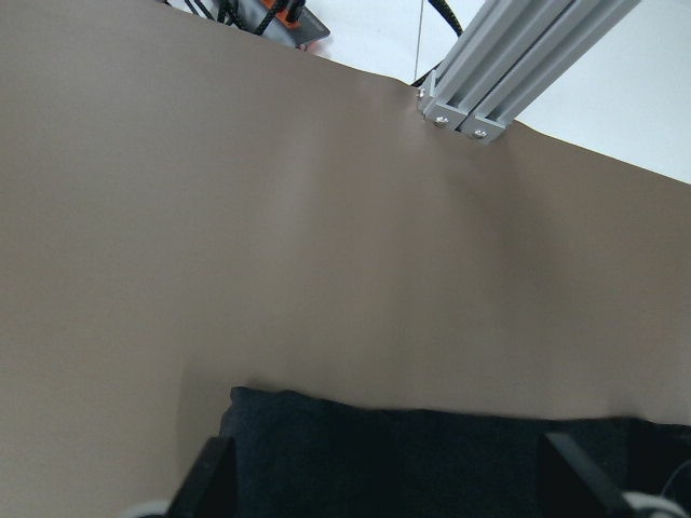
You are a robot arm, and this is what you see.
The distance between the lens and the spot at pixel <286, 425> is 27.4 centimetres.
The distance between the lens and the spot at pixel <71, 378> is 25.2 centimetres.
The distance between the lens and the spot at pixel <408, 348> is 31.8 centimetres.
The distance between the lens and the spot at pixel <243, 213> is 31.8 centimetres.
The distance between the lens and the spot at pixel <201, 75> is 34.4 centimetres.
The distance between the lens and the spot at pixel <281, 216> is 32.5 centimetres.
